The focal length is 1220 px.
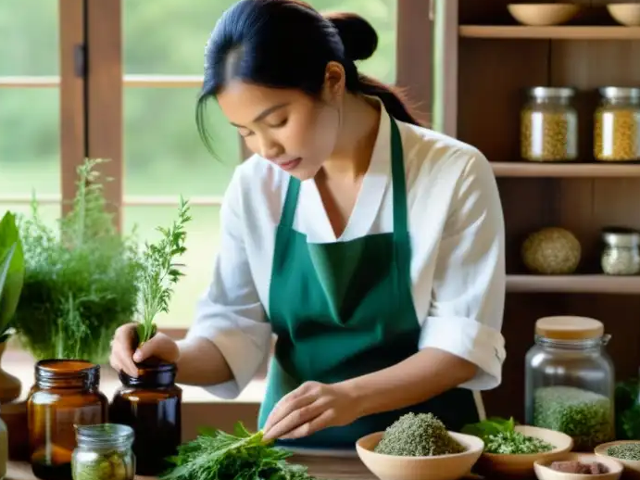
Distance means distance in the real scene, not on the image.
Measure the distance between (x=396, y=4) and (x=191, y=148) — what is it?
875mm

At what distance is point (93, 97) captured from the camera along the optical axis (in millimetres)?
3465

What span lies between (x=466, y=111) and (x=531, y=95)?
0.19 metres

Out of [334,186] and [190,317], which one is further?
[190,317]

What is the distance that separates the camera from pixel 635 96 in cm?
317

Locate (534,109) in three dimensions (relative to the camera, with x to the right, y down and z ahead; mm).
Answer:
(563, -341, 3201)

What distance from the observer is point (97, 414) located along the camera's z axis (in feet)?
7.26

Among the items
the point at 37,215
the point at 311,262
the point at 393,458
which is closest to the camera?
the point at 393,458

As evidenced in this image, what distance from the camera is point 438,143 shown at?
2476 mm

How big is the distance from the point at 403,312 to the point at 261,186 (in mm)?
397

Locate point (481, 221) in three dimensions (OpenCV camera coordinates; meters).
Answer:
(0.31, -0.04, 2.39)

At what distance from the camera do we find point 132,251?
10.5ft

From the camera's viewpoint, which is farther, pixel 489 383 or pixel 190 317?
pixel 190 317

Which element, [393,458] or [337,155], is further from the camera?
[337,155]

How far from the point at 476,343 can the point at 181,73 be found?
6.12ft

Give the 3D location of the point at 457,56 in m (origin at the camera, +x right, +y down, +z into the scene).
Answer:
(0.35, -0.47, 3.12)

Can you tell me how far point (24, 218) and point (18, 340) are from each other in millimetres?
644

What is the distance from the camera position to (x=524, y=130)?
323 centimetres

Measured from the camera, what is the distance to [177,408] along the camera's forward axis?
7.49 feet

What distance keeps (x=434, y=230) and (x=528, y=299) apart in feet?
3.49

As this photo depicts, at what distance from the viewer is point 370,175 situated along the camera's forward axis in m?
2.46

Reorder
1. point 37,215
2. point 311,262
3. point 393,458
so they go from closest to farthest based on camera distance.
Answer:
point 393,458, point 311,262, point 37,215

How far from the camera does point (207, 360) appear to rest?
249 centimetres
